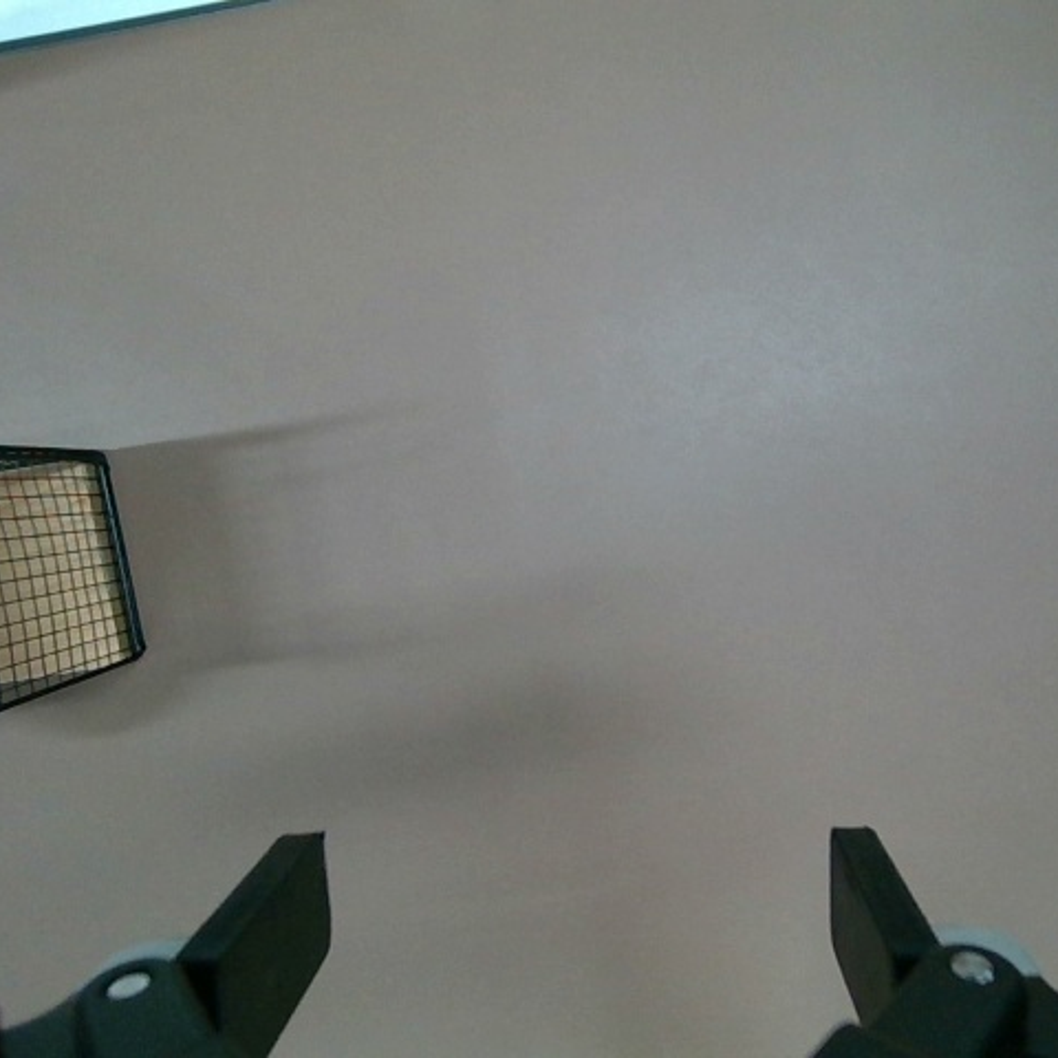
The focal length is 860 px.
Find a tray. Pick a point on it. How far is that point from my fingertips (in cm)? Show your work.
Where the fingertips would meet: at (579, 843), depth ≈ 16.4 cm
Tray: at (25, 580), depth ≈ 54.8 cm
Ahead = object depth − fingertip depth = 54.8 − 16.4 = 38.4 cm
Right of the fingertips ≈ -38.5 cm
Down from the fingertips ≈ -2.8 cm
Distance = √(ahead² + right² + down²) = √(38.4² + (-38.5)² + (-2.8)²) = 54.4 cm
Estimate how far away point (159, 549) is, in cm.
64.3
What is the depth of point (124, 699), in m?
0.654
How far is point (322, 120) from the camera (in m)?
0.612
